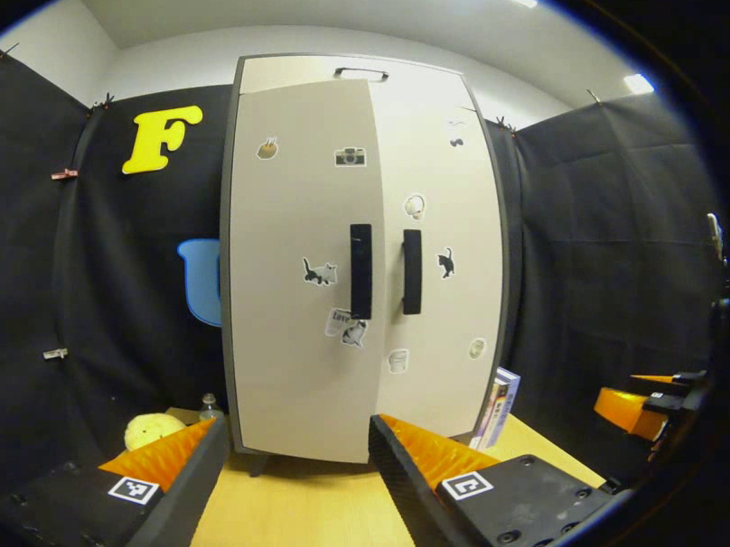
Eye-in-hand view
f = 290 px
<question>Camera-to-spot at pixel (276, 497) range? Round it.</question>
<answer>Around 0.41 meters.</answer>
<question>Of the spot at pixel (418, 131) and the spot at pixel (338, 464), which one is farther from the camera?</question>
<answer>The spot at pixel (338, 464).</answer>
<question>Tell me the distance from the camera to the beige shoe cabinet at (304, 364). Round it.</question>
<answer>Around 0.41 meters.</answer>
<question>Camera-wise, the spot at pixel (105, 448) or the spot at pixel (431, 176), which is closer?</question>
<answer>The spot at pixel (431, 176).</answer>
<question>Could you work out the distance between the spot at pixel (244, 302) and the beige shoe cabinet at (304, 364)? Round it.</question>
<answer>Around 0.14 meters.</answer>
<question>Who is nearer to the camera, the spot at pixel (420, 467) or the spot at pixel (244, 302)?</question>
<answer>The spot at pixel (420, 467).</answer>
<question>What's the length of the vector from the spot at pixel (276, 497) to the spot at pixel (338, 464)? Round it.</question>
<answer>Around 0.19 meters.</answer>
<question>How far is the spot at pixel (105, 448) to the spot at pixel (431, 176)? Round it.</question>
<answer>Around 1.41 meters.</answer>
